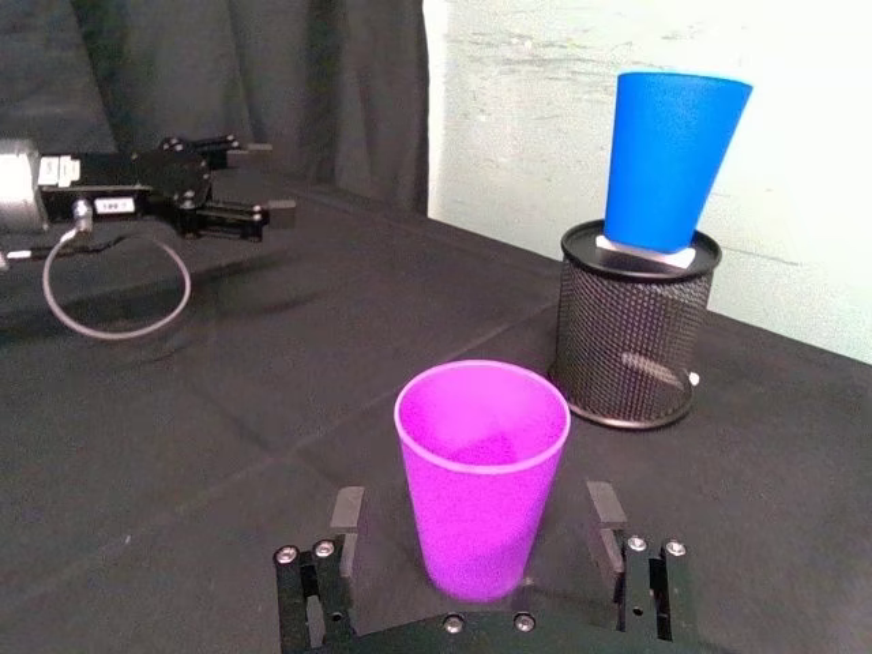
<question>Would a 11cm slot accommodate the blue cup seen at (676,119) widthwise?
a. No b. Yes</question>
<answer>b</answer>
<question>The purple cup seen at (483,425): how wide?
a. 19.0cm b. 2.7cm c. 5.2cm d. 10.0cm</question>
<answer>c</answer>
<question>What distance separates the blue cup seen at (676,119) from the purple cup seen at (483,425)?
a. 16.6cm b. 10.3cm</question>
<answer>a</answer>
